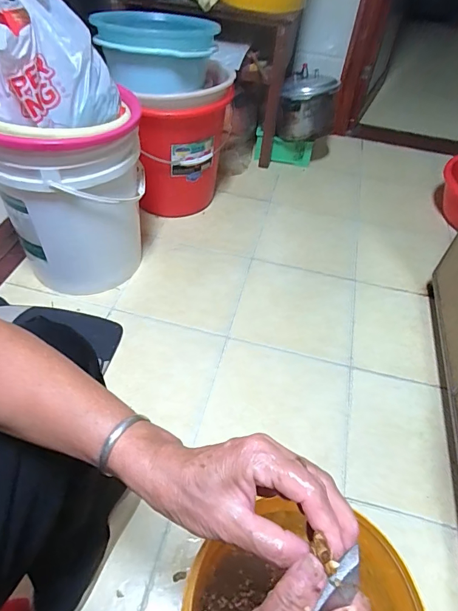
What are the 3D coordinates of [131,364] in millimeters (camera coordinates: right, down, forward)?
(-219, 132, 910)

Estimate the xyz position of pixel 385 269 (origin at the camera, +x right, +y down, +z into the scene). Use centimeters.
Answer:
(47.4, -10.8, 122.6)

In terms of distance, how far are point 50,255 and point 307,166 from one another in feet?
3.605

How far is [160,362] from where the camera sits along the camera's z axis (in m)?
0.922

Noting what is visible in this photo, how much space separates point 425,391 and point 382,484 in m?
0.262

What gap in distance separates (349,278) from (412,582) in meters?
0.830

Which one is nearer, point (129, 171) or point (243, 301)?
point (129, 171)

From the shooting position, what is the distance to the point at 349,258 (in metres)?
1.240

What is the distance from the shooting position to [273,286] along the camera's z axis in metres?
1.127

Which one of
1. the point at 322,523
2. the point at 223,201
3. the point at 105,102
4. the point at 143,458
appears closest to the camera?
the point at 322,523

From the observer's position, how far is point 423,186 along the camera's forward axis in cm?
157.6

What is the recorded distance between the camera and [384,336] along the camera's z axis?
1035 mm

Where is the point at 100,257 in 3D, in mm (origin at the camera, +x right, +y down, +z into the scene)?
(-311, -116, 981)

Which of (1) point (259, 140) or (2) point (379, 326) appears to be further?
(1) point (259, 140)

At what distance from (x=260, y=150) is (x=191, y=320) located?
886 millimetres

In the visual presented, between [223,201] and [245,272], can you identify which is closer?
[245,272]

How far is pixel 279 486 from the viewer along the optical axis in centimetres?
25.4

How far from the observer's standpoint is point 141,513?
70.3cm

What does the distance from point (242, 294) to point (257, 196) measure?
0.507m

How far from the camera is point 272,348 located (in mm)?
978

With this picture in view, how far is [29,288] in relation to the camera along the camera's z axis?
105.4cm

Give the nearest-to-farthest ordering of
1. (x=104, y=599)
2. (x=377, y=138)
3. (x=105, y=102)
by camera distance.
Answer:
(x=104, y=599) → (x=105, y=102) → (x=377, y=138)

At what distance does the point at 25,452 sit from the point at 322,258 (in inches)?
39.92
